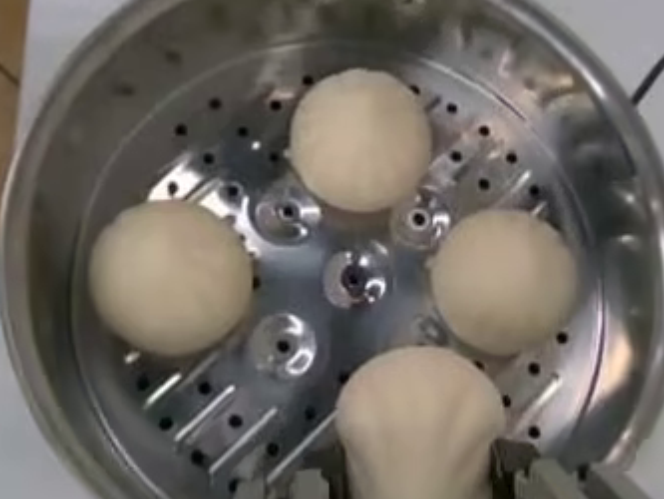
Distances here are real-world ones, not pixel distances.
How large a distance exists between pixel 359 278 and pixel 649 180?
0.150m

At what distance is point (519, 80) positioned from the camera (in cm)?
35.3

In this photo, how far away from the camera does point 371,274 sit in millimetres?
349

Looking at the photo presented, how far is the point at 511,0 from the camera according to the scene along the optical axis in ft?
1.059

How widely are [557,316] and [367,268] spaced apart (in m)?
0.101

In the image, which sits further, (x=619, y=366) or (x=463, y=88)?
(x=463, y=88)

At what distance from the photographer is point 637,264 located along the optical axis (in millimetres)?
298

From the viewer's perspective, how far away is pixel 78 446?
254 mm

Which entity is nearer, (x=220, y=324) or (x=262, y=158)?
(x=220, y=324)

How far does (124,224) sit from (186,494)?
12.9cm

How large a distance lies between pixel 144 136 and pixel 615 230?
0.249 meters

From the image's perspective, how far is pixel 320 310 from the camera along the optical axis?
1.122ft

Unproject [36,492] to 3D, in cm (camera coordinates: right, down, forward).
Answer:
(-19.8, 16.4, 44.6)

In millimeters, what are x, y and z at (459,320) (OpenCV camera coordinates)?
(65, 36, 329)

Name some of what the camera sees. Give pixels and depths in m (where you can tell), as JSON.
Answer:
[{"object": "steamer", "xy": [54, 166], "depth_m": 0.305}, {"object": "held baozi", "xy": [417, 424]}]

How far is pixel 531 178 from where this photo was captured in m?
0.359

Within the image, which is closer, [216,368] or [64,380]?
[64,380]

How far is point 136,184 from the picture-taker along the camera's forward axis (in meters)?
0.360
